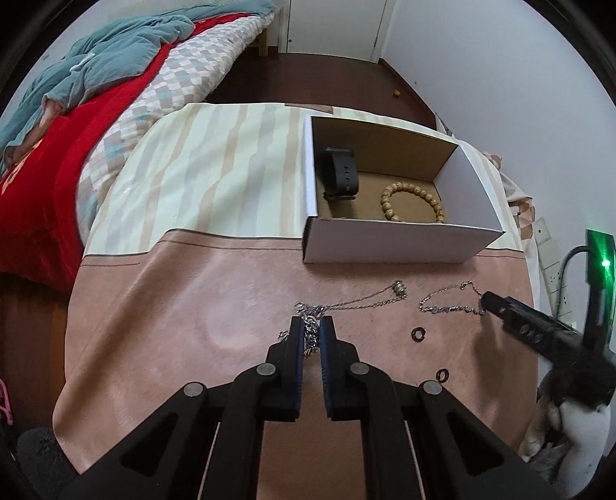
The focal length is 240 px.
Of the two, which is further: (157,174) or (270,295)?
(157,174)

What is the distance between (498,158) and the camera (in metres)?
0.558

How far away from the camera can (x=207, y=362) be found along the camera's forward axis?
0.161 metres

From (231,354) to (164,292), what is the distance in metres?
0.077

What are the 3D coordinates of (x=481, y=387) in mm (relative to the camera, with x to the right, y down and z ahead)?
(176, 130, 169)

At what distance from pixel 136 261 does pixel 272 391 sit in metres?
0.199

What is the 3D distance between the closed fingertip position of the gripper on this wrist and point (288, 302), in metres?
0.061

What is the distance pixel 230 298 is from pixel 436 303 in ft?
0.617

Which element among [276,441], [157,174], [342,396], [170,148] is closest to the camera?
[342,396]

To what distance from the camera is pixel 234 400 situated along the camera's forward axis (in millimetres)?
60

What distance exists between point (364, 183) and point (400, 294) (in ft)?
0.420

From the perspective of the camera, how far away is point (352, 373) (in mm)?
75

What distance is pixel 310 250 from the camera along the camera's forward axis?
0.182 m

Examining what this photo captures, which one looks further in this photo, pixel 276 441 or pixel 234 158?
pixel 234 158

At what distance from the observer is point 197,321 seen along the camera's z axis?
0.173 m

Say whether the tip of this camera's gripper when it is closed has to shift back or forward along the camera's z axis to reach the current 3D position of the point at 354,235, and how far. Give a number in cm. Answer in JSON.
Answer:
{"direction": "forward", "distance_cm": 2.9}

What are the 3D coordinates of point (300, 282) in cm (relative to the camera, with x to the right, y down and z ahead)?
(-0.8, 1.8, 19.8)

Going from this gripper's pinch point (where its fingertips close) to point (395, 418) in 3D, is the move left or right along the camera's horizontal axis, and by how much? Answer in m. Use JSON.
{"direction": "right", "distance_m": 0.024}

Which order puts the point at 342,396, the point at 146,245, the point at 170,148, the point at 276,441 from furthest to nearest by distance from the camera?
the point at 170,148
the point at 146,245
the point at 276,441
the point at 342,396

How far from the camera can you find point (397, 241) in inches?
6.74

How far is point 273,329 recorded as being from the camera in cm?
17.9

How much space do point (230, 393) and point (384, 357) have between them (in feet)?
0.489

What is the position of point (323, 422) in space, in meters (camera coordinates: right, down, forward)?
(0.011, 0.125, 0.152)

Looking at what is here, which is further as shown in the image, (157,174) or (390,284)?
(157,174)

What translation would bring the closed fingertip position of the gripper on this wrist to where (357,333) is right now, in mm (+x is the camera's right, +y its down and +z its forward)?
(39, 25, 54)

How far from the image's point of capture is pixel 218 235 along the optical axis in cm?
20.2

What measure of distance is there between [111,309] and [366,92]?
5.564ft
